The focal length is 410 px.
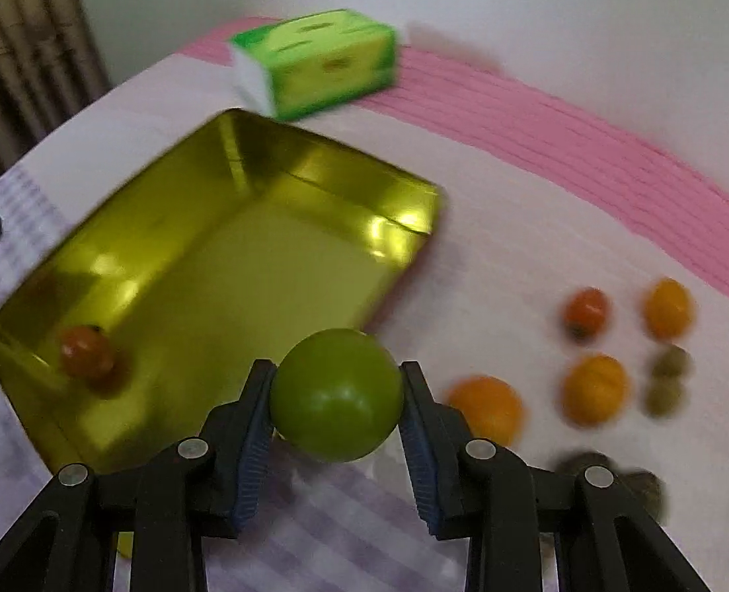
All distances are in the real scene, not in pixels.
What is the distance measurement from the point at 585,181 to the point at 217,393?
31.0 centimetres

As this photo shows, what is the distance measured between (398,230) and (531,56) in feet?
0.879

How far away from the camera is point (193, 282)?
9.23 inches

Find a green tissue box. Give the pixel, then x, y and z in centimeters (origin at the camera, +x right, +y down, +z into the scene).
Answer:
(316, 61), at (-3.7, -19.1, 29.2)

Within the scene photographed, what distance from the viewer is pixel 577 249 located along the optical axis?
0.253m

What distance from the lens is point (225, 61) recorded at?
401 mm

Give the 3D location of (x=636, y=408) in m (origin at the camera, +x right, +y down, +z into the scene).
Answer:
(0.159, 0.068, 0.193)

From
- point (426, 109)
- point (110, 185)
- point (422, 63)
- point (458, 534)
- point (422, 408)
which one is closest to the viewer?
point (458, 534)

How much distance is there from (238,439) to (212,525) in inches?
0.84

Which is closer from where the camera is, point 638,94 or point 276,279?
point 276,279

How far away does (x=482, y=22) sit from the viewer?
1.125 feet

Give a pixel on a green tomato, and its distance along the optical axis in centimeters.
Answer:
(339, 394), 9.4 centimeters

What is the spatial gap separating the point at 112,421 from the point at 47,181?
10.61 inches

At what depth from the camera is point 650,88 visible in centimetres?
28.4

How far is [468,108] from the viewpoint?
1.118 feet

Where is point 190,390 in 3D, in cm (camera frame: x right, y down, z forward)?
(-9.1, 5.2, 19.9)

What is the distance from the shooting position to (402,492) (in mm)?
176

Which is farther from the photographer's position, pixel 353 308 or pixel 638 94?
pixel 638 94

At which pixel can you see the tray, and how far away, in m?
[266,187], 0.276 m

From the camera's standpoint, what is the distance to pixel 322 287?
9.21 inches
